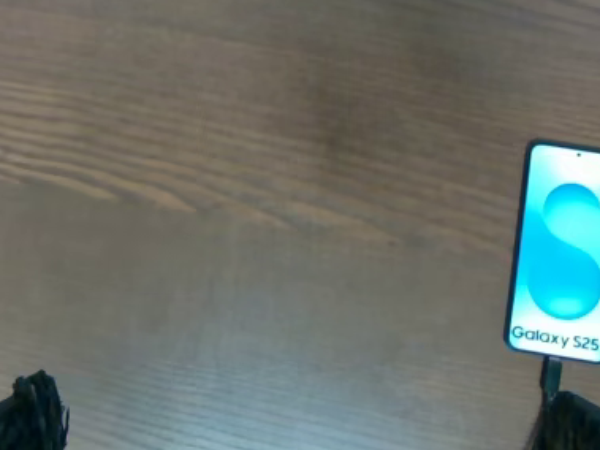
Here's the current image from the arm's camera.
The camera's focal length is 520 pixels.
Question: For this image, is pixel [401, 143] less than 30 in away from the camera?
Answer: Yep.

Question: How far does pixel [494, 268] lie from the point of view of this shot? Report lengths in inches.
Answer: 15 in.

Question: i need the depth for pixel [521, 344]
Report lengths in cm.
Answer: 37 cm.

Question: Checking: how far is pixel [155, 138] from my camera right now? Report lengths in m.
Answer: 0.40 m.

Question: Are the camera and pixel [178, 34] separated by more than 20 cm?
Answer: Yep.

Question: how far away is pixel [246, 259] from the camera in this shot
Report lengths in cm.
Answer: 39 cm.

